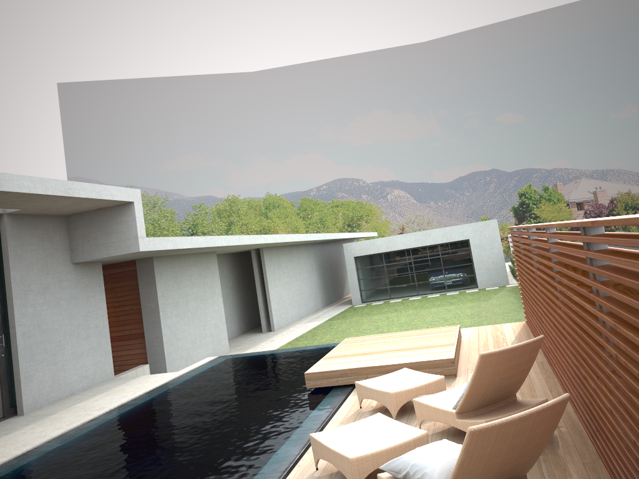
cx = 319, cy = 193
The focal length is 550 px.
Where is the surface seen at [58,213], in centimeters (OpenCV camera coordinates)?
(-479, 37, 1013)

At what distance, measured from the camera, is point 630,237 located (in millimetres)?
2298

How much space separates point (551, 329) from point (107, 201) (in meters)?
7.31

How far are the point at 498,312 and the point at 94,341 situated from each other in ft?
35.1

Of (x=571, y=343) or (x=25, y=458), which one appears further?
(x=25, y=458)

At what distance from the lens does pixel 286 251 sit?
870 inches

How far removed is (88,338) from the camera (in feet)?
34.4

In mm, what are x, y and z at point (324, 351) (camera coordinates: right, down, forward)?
(87, 2955, 10295)

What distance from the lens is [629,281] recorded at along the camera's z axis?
2288mm

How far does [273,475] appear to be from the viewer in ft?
15.5

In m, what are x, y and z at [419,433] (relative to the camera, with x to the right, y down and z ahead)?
(0.78, 1.88, 4.32)

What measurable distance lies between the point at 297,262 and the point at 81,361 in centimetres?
1346

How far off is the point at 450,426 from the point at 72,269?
25.9 ft

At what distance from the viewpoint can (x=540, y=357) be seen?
286 inches

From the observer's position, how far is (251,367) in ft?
32.5

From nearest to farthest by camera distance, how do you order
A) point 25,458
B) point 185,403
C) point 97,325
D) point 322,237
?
point 25,458 → point 185,403 → point 97,325 → point 322,237

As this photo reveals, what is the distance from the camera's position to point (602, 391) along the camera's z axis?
3582 millimetres

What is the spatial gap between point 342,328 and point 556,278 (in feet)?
44.4

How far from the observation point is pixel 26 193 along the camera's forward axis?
776 cm

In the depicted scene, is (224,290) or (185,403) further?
(224,290)

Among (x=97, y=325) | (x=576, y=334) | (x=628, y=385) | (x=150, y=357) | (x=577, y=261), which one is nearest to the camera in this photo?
(x=628, y=385)

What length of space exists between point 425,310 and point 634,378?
16699mm

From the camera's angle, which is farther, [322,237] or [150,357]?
[322,237]
